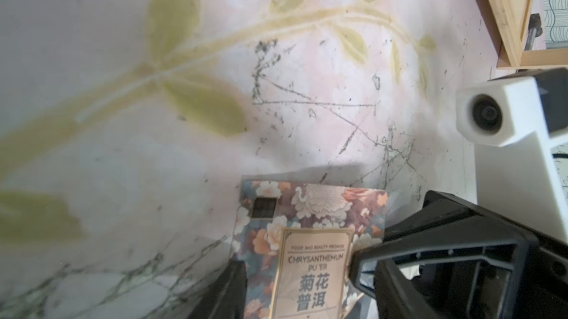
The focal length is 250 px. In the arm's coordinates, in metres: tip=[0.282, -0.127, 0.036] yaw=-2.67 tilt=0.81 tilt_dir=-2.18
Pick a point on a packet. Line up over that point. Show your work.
Packet: pixel (314, 264)
Spot straight below the gripper: (287, 257)
Error right in the image ≈ 0.013 m
Error up in the image ≈ -0.008 m
Image right, in the arm's axes = (cos(yaw), sin(yaw)) = (cos(-2.67), sin(-2.67)) = (-0.891, -0.454)
Image up, in the arm's axes = (-sin(yaw), cos(yaw)) = (0.454, -0.891)
Move = error right · image right + error up · image up = 0.013 · (-0.891, -0.454) + (-0.008) · (0.454, -0.891) = (-0.015, 0.001) m
Goal = tip + move = (0.282, -0.127) + (-0.015, 0.001) = (0.267, -0.126) m
Length of the move = √((-0.015)² + 0.001²) = 0.015 m
Lined up to begin with (within 0.02 m)? 0.015 < 0.02, so yes
